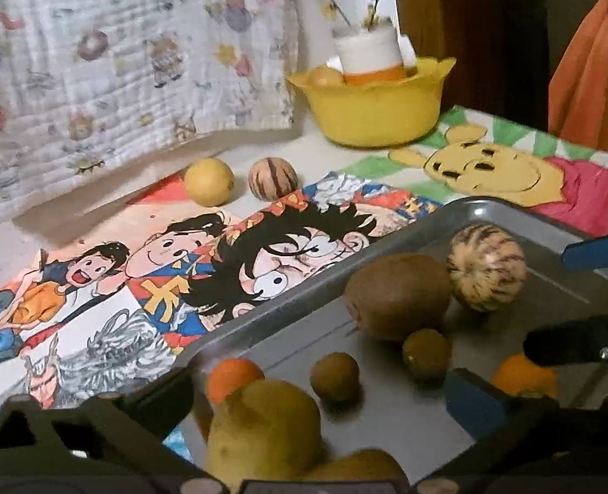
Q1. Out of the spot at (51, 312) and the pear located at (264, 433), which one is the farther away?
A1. spot at (51, 312)

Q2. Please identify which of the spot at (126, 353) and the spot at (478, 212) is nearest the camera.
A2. spot at (126, 353)

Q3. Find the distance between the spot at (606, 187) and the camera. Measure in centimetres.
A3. 34.8

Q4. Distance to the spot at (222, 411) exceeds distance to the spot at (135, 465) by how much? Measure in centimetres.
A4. 10.4

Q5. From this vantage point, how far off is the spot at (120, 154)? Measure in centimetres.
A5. 41.7

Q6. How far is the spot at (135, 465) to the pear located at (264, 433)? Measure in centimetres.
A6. 10.0

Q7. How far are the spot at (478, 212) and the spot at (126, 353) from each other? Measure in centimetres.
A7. 31.1

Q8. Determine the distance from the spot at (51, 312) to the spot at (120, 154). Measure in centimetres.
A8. 18.9

